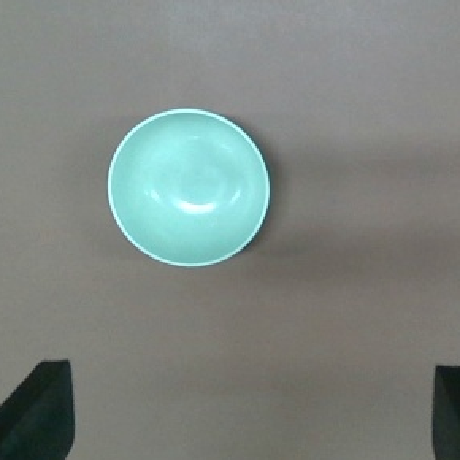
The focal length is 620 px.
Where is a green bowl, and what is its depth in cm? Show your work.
Pixel: (187, 175)
Edge pixels: (108, 188), (268, 188)
Size in the image = 268 - 108 = 160 px
True size ≈ 13.6 cm
Distance from the camera = focal length · true size / size in the image = 620 · 13.6 / 160 = 52.7 cm
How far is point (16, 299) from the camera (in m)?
0.589
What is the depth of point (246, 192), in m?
0.551
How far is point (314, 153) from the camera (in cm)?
55.8
